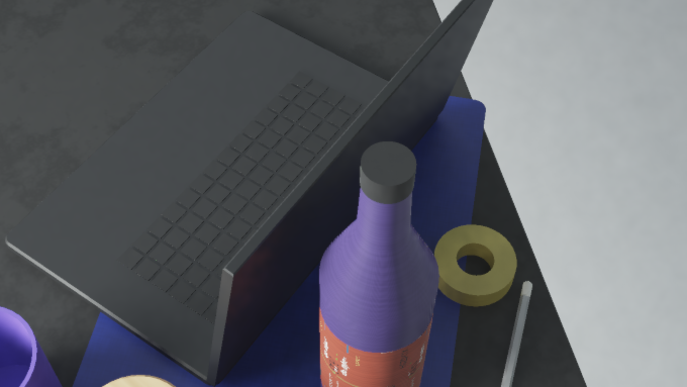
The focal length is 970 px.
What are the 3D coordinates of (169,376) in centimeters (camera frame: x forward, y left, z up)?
(77.1, 13.9, -14.6)

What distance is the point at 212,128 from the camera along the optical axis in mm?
903

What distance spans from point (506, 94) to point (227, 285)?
1590mm

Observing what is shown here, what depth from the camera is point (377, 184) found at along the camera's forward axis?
51.2cm

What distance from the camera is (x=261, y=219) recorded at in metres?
0.845

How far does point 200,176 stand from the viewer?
0.870 metres

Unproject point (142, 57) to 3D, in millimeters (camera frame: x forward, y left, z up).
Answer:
(972, 202, 137)

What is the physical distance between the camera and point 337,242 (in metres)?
0.598

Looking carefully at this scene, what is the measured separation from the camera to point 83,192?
859mm

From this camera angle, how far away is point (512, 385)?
2.533 feet

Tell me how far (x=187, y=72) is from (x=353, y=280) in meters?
0.431

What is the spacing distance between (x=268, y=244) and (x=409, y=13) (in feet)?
1.567

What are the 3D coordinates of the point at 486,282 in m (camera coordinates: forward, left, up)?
(0.803, -0.118, -0.074)

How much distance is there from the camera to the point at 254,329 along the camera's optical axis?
75.4 cm

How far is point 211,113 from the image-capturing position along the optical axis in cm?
91.4

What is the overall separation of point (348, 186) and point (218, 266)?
156 mm

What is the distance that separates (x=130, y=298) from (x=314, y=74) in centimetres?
29.0
